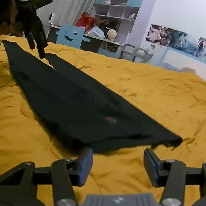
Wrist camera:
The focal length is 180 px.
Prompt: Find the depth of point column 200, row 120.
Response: Estimated at 71.9 centimeters.

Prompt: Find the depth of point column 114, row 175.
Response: Estimated at 21.4 centimeters.

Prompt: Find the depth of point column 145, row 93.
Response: Estimated at 90.1 centimeters.

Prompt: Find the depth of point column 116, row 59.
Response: Estimated at 147.4 centimeters.

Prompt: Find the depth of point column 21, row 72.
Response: Estimated at 43.0 centimeters.

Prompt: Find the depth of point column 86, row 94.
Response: Estimated at 46.9 centimeters.

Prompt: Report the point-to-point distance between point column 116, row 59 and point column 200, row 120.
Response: Best guess: 93.0 centimeters.

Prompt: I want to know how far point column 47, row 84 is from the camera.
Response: Approximately 44.2 centimeters.

